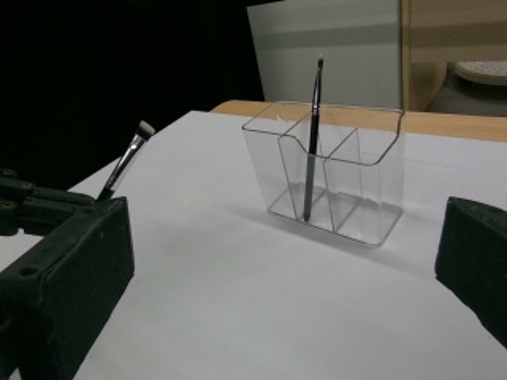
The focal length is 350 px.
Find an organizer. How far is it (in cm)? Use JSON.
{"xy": [357, 193], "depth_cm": 27.1}
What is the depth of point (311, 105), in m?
0.324
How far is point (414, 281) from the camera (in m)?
0.261
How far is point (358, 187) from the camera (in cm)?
26.6
